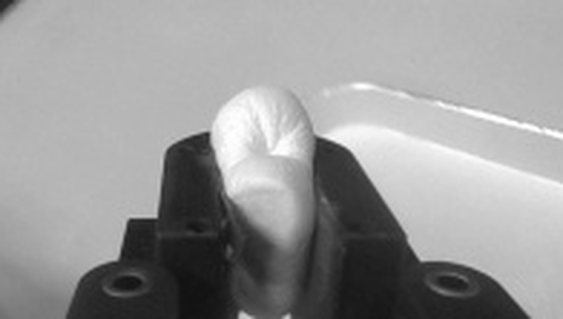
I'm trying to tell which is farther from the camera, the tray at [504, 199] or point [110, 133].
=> Point [110, 133] is the farther one.
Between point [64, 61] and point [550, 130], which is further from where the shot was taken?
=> That's point [64, 61].
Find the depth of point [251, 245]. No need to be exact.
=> 94 mm, roughly.
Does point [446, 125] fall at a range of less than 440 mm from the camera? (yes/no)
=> yes
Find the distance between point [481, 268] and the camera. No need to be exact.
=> 218 mm or so.
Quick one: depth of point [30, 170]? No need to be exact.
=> Depth: 341 mm.
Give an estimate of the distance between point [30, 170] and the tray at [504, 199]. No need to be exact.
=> The distance is about 246 mm.
